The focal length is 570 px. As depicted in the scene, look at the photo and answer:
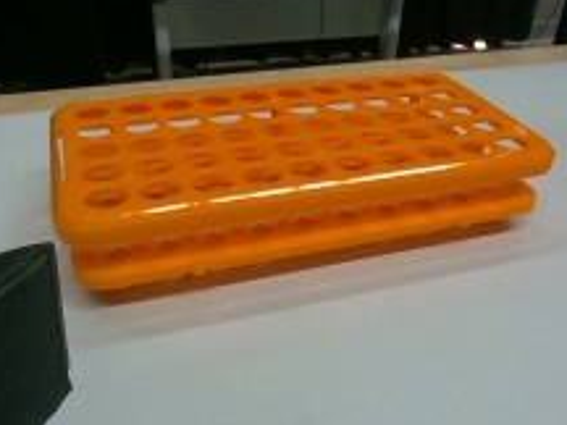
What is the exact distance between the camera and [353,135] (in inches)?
11.84

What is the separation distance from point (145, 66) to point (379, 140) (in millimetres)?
2125

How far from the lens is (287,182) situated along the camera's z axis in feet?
0.847

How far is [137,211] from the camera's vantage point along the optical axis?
9.34 inches

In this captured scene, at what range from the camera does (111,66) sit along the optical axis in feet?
7.364

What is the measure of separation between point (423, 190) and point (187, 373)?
0.454ft

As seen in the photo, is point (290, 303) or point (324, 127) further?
point (324, 127)

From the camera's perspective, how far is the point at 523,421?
0.681 feet

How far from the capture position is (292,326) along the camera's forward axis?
0.247 meters

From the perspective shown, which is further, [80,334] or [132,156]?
[132,156]

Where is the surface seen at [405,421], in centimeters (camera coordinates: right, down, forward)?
(4.5, 7.7, 20.6)

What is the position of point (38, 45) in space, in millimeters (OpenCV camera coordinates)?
(-741, -502, 1753)

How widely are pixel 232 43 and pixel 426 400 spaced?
1729 mm

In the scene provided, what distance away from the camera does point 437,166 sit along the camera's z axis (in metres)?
0.275

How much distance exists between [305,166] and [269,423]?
0.122 m

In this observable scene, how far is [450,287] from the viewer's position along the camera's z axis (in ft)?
0.892

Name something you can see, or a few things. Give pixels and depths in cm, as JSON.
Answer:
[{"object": "orange rack", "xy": [290, 171], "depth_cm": 26.6}]
